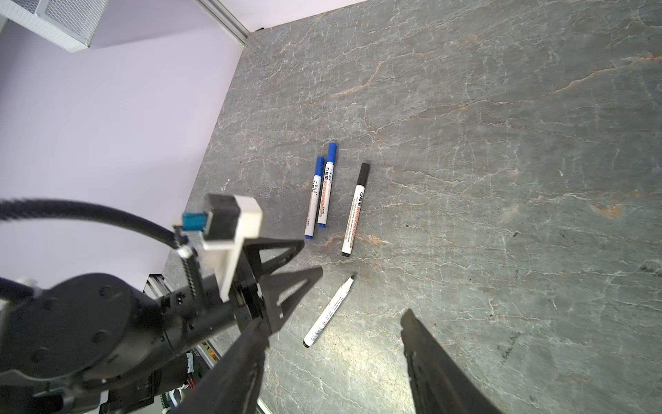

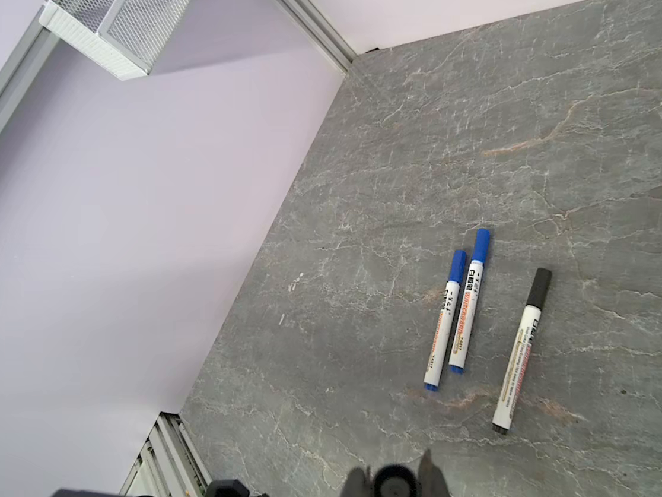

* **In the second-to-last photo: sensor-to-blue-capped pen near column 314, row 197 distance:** 40.0 cm
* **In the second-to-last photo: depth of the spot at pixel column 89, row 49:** 48.7 cm
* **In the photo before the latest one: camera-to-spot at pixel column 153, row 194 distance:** 61.9 cm
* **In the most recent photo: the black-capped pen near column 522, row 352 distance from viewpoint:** 31.3 cm
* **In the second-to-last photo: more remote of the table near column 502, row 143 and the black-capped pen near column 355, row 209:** The black-capped pen
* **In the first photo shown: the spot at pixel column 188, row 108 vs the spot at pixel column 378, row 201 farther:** The spot at pixel column 188, row 108
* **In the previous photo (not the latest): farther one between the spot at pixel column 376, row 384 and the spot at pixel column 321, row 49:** The spot at pixel column 321, row 49
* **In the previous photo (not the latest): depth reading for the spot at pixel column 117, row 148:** 54.9 cm
